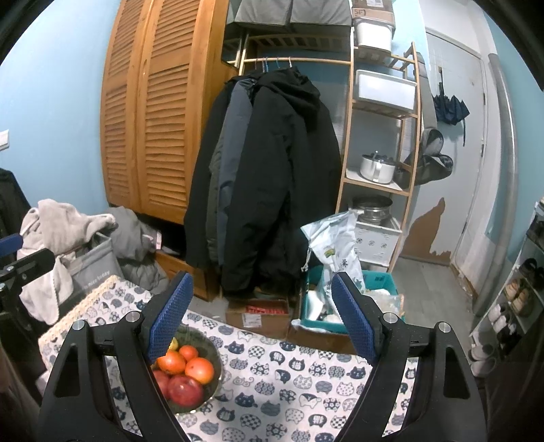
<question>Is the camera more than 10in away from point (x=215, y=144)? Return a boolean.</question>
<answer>true</answer>
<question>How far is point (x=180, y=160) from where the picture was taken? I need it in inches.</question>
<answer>Depth: 29.7in.</answer>
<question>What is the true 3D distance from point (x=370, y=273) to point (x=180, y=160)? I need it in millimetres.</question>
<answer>876mm</answer>
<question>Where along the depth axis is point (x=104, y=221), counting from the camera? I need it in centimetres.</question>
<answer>Its depth is about 68.8cm.</answer>
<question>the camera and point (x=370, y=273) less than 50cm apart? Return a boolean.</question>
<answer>false</answer>
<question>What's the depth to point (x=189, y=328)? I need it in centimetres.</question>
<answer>Point (x=189, y=328) sits about 46.4cm away.</answer>
